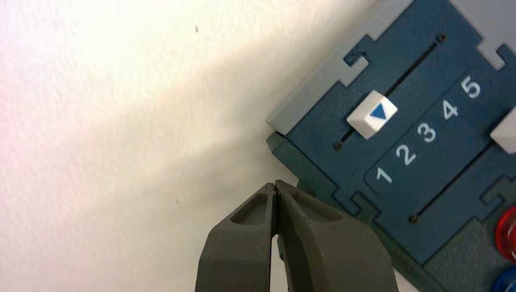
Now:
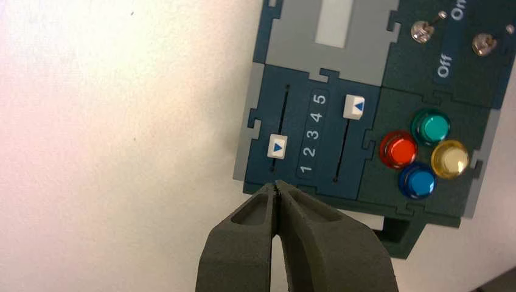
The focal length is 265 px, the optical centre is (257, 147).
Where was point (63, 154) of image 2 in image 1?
[77, 208]
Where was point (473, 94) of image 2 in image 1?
out of view
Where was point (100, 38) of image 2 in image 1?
[147, 56]
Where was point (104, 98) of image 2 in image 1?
[142, 140]
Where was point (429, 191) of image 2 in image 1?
out of view
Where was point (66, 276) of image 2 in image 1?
out of view
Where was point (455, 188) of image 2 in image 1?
out of view
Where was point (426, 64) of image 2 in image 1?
out of view
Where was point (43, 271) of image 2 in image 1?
out of view
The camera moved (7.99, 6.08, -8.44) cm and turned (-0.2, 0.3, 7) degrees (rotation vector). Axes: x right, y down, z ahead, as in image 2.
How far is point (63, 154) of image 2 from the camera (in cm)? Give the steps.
In image 1: (77, 208)
Lens distortion: small
Corrected for the turn = (77, 208) rotated by (0.2, -0.3, -7) degrees = (84, 229)
Disparity in y = 229 - 154 = 75 px
Pixels from centre = 229 - 147 = 82 px
Depth = (focal length * move down - pixels from centre * move ahead) / disparity = (265 * 6.08 - 82 * (-8.44)) / 75 = (1611.2 - (-692.08)) / 75 = 2303.28 / 75 = 30.7 cm
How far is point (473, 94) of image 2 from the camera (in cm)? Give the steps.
In image 1: out of view, so can't triangulate
Depth ~ 22.2 cm
